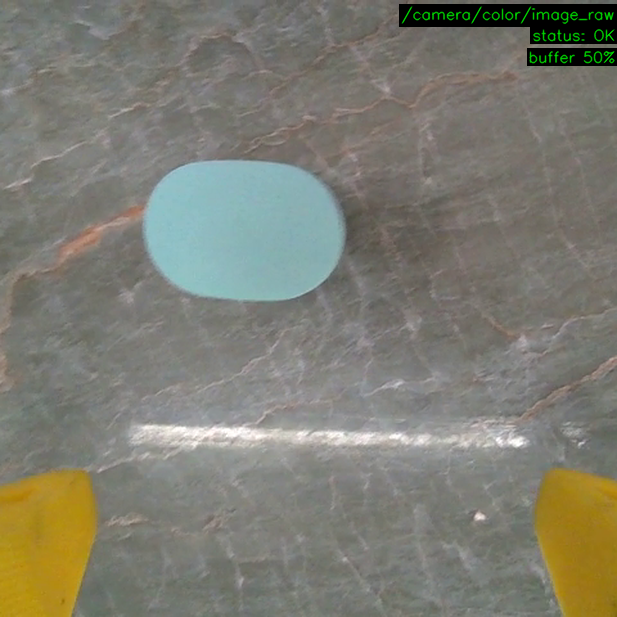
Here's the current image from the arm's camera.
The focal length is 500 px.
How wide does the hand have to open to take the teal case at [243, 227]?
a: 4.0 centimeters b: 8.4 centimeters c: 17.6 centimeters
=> a
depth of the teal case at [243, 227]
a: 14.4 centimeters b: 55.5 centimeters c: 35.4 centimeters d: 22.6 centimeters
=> a
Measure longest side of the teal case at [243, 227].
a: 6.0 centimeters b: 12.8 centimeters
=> a
